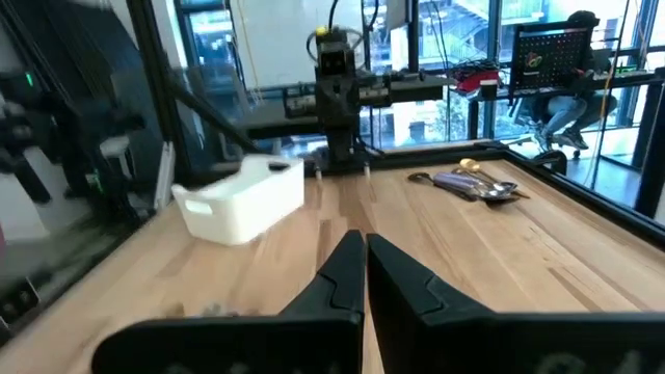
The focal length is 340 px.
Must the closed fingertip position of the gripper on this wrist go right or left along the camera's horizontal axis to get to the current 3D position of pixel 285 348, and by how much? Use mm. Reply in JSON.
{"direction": "left", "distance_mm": 16}

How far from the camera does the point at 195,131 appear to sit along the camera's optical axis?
2.605 feet

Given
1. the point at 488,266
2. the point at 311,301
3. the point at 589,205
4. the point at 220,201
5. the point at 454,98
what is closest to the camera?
the point at 311,301

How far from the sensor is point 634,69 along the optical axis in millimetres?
2405

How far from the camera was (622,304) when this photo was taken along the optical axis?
32.2 centimetres

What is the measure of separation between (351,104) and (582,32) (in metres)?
2.23

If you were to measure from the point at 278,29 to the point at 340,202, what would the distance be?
2896 mm

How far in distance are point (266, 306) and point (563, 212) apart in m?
0.45

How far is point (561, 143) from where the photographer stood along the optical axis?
3191 millimetres

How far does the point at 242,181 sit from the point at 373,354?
42.8cm

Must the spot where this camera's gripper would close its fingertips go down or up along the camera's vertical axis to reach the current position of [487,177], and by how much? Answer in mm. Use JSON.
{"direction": "up", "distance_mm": 37}

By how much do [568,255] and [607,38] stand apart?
9.209ft

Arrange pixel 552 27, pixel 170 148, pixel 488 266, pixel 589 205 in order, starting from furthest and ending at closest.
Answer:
pixel 552 27
pixel 170 148
pixel 589 205
pixel 488 266

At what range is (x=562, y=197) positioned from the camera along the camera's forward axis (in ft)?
1.79

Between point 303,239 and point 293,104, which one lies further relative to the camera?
point 293,104

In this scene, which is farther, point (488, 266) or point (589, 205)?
point (589, 205)

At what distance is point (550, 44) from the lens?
2.05 metres

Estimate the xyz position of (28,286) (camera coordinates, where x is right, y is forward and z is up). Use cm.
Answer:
(-34.7, 37.3, -11.1)

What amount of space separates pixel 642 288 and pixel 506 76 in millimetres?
2433

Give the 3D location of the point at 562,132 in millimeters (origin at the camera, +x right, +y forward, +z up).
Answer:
(2096, 3130, 509)

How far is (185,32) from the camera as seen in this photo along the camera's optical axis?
10.938 ft

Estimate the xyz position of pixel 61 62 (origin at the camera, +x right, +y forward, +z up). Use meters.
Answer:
(-1.990, 2.389, 0.889)

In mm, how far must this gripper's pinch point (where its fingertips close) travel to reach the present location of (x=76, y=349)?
379

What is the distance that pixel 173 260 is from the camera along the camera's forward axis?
0.47m

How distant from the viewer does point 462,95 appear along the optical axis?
2607 mm

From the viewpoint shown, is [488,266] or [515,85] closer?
[488,266]

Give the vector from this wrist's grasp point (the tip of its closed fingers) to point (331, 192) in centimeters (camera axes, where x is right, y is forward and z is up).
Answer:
(-2.4, 55.7, 0.7)
